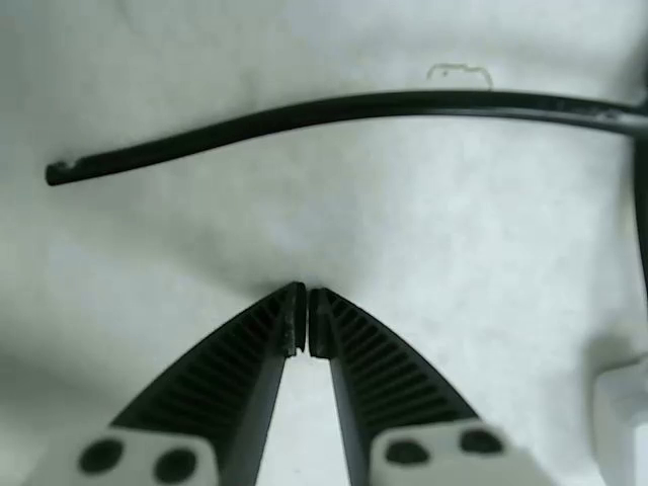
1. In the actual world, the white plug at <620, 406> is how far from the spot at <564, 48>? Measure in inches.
3.5
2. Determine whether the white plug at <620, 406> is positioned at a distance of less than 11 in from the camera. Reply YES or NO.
YES
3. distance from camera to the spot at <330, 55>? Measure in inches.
3.7
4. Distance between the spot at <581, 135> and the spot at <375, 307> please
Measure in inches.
2.5
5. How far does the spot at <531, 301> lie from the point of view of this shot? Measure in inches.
4.7
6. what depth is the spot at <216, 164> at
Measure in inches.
4.2
